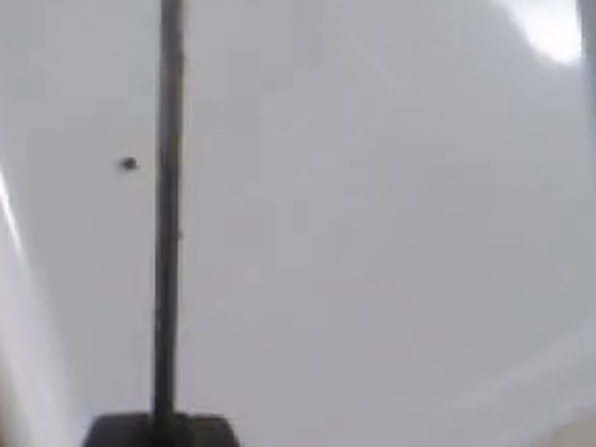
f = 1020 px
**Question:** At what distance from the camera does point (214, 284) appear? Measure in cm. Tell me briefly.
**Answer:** Close to 23 cm.

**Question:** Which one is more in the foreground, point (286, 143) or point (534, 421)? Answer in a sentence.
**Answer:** Point (286, 143) is the nearer one.

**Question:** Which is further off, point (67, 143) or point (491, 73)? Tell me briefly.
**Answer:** Looks like point (491, 73).

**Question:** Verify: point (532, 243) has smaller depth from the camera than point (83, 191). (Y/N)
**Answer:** N

